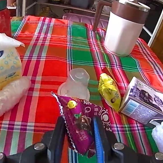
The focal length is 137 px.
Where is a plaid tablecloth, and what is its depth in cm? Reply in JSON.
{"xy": [44, 47], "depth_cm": 27.7}
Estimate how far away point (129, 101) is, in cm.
17.5
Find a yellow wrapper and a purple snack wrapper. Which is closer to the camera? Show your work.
Yellow wrapper: at (109, 91), depth ~ 17.7 cm
Purple snack wrapper: at (82, 120), depth ~ 10.8 cm
Compare the depths: 10.8 < 17.7
Answer: purple snack wrapper
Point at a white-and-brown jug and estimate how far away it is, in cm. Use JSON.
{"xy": [124, 29], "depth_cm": 26.6}
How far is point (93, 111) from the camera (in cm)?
12.1
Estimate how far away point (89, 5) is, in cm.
106.3
